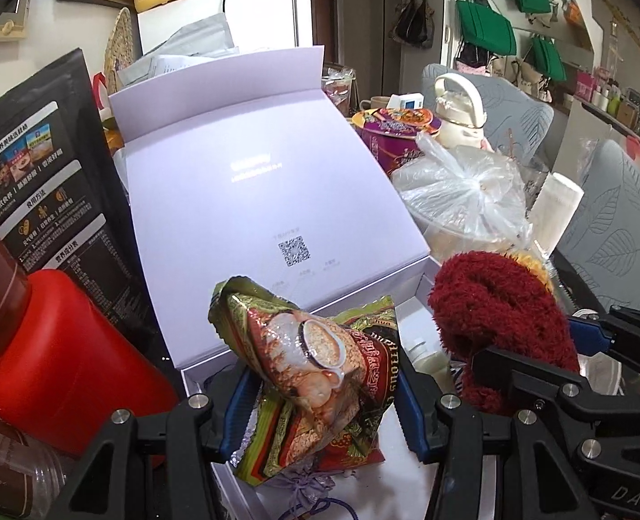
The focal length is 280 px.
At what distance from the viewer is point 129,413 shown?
0.06 metres

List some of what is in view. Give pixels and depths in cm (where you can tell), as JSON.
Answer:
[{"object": "open lilac box", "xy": [412, 489], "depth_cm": 13.8}, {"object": "red canister", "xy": [62, 367]}, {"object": "raised lid", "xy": [255, 201], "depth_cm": 20.8}, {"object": "scrunchie", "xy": [498, 327], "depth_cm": 9.4}, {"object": "black pouch", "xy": [40, 183]}]

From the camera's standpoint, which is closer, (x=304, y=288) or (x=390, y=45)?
(x=304, y=288)

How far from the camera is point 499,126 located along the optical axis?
482 mm

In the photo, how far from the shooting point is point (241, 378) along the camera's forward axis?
8.7 cm

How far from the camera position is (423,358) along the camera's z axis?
0.620 feet

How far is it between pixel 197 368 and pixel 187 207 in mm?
120

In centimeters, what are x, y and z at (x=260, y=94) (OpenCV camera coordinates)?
(-6.2, -17.5, 24.8)

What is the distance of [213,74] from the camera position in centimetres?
20.6

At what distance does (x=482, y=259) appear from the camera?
11.6 cm

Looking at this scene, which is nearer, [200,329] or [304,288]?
[200,329]

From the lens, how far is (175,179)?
7.93 inches

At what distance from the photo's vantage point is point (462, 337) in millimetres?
109

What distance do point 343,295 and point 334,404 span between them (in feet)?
0.41

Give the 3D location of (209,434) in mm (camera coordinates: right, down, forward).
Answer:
(-32, 49, 63)

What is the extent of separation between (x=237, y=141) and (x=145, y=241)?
0.388ft

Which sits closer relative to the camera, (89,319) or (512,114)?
(89,319)
